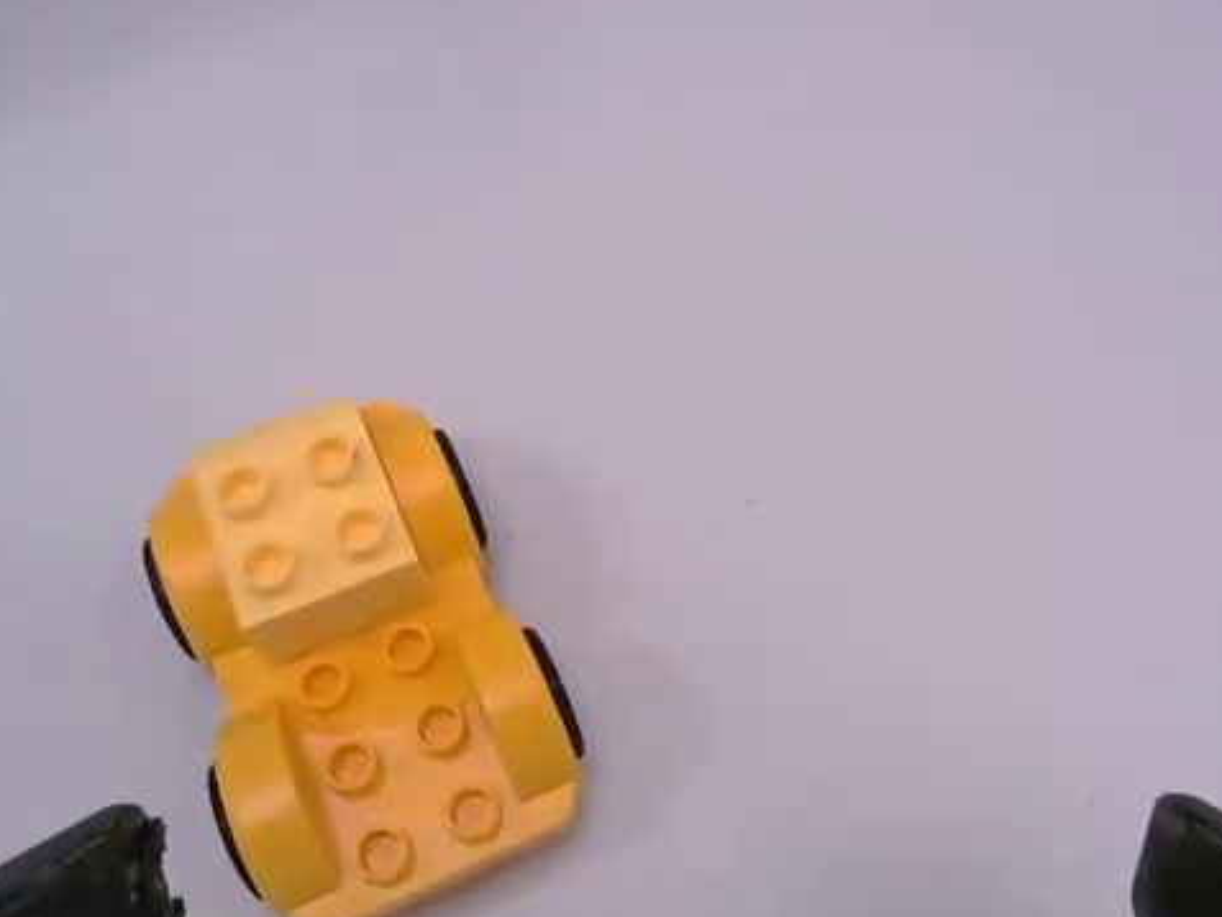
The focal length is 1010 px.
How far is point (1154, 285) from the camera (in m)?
0.258
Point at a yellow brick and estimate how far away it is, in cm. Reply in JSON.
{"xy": [311, 536], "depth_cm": 17.4}
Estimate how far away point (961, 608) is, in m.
0.213
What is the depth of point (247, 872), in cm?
16.4
